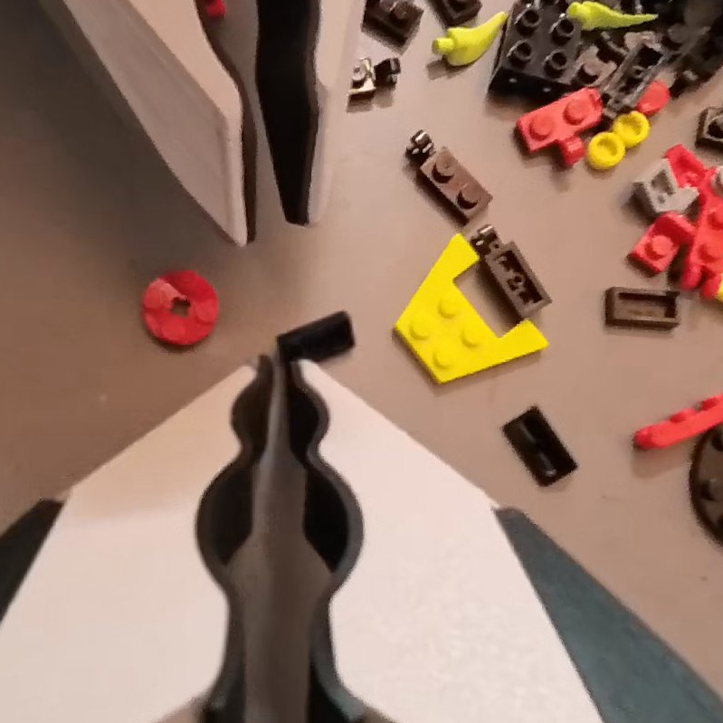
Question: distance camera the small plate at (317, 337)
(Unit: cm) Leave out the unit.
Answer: 15.7

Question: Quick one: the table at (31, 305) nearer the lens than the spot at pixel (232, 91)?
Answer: No.

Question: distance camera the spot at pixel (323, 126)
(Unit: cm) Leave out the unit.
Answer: 12.5

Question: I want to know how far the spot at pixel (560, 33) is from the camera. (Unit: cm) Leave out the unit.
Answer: 17.5

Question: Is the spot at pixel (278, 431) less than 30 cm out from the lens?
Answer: Yes.

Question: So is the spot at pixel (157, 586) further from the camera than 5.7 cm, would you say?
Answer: Yes.

